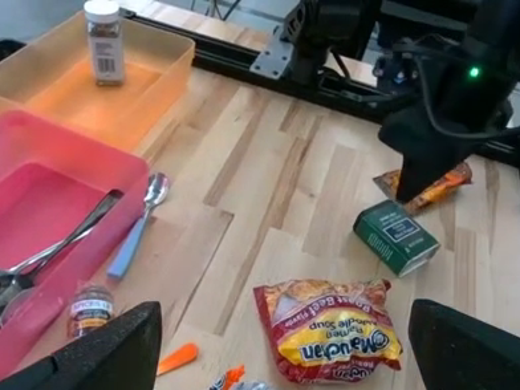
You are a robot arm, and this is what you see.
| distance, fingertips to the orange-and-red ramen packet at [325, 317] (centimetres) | 29.5 |
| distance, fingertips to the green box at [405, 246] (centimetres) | 40.1 |
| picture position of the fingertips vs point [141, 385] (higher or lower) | higher |
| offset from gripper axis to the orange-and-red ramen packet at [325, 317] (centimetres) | 6.0 right / 14.3 down |
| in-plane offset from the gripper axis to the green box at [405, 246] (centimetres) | 16.3 right / 11.0 down |
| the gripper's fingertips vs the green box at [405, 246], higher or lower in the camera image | lower |
